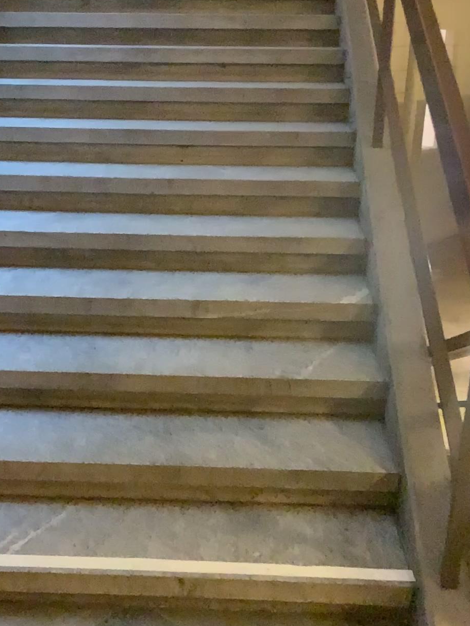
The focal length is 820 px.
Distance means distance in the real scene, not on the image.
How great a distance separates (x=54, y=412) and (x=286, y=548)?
89 cm

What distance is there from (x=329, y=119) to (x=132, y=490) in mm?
2187

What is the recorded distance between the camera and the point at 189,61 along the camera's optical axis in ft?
14.0

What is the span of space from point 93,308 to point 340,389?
937mm

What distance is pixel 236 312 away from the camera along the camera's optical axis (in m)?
2.93

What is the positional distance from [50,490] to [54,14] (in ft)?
9.88

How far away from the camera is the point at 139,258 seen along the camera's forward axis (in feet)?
10.4

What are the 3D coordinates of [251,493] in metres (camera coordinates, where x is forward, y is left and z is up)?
(2.44, -0.05, -0.54)

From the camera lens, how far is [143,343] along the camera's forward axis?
2816 mm

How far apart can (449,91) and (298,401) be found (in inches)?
40.5

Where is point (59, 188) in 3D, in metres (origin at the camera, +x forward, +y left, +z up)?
(3.43, 0.73, 0.52)

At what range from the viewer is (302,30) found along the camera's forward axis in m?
4.39

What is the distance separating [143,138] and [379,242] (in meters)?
1.37

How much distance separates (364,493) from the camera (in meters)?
2.42

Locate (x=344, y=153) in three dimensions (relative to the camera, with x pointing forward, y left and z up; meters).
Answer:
(3.67, -0.48, 0.70)

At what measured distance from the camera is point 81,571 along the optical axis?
7.03 feet

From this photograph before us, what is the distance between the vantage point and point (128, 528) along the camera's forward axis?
2.31m

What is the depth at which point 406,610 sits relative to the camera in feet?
7.13
